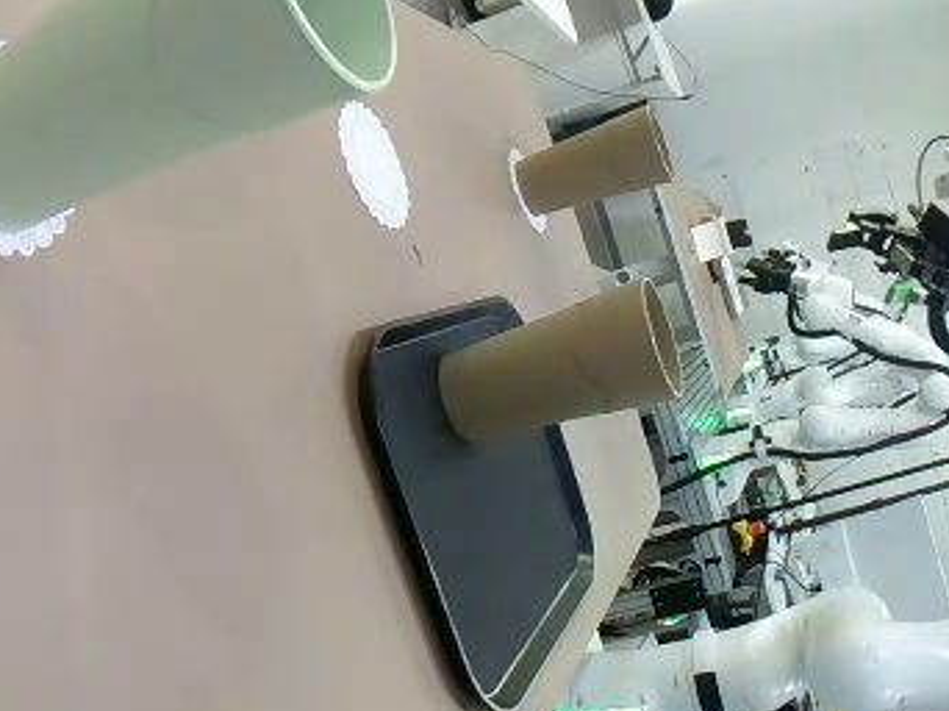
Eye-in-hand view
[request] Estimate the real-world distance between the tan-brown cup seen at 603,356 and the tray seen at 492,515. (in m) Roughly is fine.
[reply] 0.19
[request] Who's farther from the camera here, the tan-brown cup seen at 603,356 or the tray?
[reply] tray
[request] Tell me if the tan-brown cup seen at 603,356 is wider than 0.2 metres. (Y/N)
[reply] N
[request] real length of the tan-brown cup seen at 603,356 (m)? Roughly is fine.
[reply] 0.16
